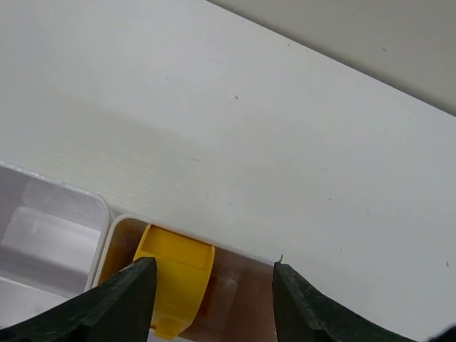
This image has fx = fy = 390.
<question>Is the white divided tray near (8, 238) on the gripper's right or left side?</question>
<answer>Left.</answer>
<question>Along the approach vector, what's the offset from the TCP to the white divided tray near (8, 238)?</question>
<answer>Roughly 89 mm.</answer>
